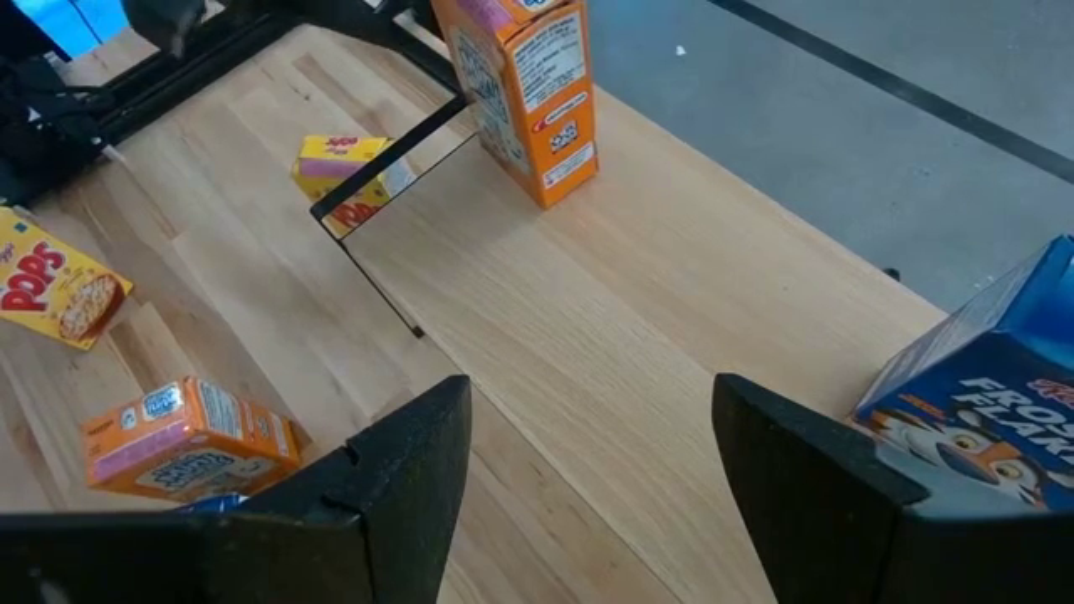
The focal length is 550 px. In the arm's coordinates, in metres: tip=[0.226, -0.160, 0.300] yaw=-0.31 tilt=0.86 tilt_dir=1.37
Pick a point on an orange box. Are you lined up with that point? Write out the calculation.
Orange box: at (516, 39)
Spot straight below the gripper: (614, 510)
Offset right in the image ≈ -0.029 m
Offset up in the image ≈ 0.164 m
Image right, in the arm's axes = (cos(yaw), sin(yaw)) = (cos(-0.31), sin(-0.31)) = (0.952, -0.305)
Image up, in the arm's axes = (-sin(yaw), cos(yaw)) = (0.305, 0.952)
Move = offset right · image right + offset up · image up = -0.029 · (0.952, -0.305) + 0.164 · (0.305, 0.952) = (0.022, 0.165) m
Goal = tip + move = (0.226, -0.160) + (0.022, 0.165) = (0.248, 0.005) m
Distance to move = √(0.022² + 0.165²) = 0.166 m
Lined up (within 0.02 m)? 0.166 ≥ 0.02, so no
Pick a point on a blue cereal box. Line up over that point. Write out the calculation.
Blue cereal box: at (967, 401)
Spot straight below the gripper: (614, 510)
Offset right in the image ≈ 0.118 m
Offset up in the image ≈ 0.021 m
Image right, in the arm's axes = (cos(yaw), sin(yaw)) = (cos(-0.31), sin(-0.31)) = (0.952, -0.305)
Image up, in the arm's axes = (-sin(yaw), cos(yaw)) = (0.305, 0.952)
Move = offset right · image right + offset up · image up = 0.118 · (0.952, -0.305) + 0.021 · (0.305, 0.952) = (0.119, -0.016) m
Goal = tip + move = (0.226, -0.160) + (0.119, -0.016) = (0.345, -0.176) m
Distance to move = √(0.119² + (-0.016)²) = 0.120 m
Lined up to begin with (within 0.02 m)? 0.120 ≥ 0.02, so no
